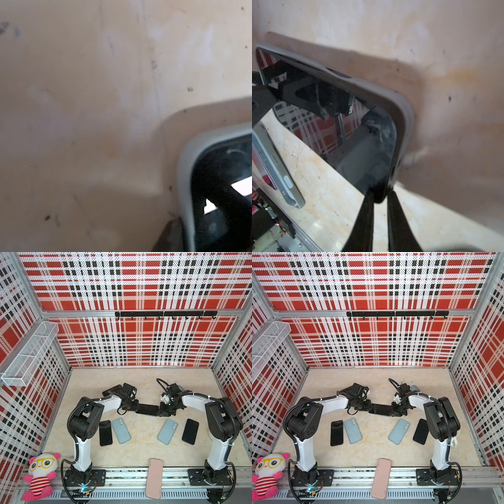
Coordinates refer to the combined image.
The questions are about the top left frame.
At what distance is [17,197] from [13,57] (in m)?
0.039

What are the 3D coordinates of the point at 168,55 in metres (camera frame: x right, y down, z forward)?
(0.015, -0.023, 0.092)

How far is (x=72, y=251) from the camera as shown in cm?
10.1

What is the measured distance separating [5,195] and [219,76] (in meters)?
0.076

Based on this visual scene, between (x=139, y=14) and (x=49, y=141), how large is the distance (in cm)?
4.7

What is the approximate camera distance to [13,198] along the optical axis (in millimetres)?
97

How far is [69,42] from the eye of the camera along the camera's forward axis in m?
0.090

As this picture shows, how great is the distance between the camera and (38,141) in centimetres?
9.4

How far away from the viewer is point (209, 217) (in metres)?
0.090

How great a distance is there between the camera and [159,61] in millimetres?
92

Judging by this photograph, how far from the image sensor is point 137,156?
9.8 cm

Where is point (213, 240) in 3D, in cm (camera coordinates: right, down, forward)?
(3.0, 3.7, 9.2)

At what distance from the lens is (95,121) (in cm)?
9.5

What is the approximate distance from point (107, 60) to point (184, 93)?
0.028 meters

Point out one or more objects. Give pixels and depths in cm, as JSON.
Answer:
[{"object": "grey phone case", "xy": [185, 174], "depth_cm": 8.9}]
